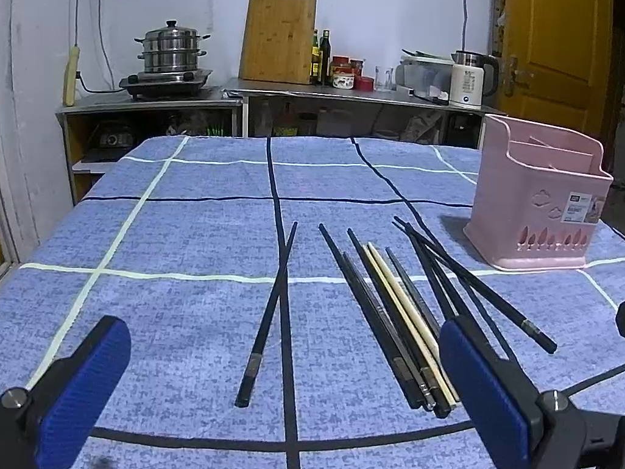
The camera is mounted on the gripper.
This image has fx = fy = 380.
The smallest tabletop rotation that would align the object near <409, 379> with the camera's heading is 20°.
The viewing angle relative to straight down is 61°.
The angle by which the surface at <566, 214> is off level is 88°.
